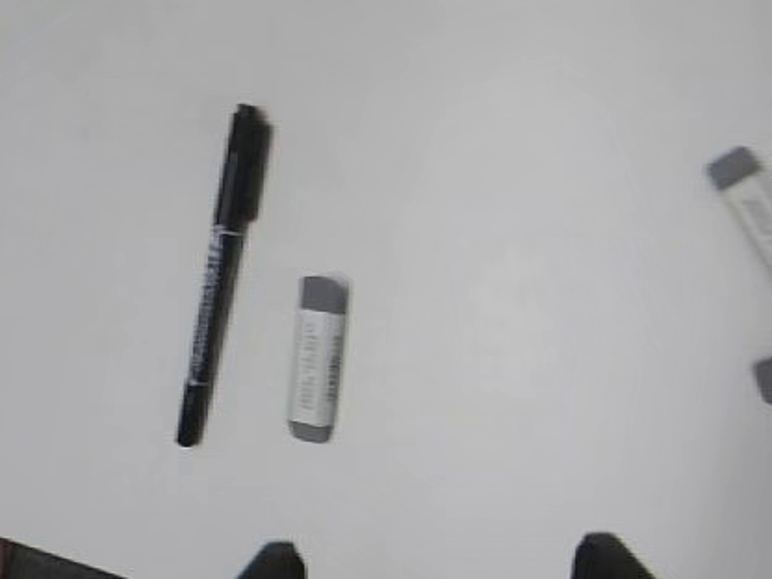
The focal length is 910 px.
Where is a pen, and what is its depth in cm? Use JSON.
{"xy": [236, 208], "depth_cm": 35.4}
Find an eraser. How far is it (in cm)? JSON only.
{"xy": [756, 203], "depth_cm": 30.0}
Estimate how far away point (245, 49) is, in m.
0.354
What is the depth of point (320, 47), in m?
0.346
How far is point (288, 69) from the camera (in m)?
0.350
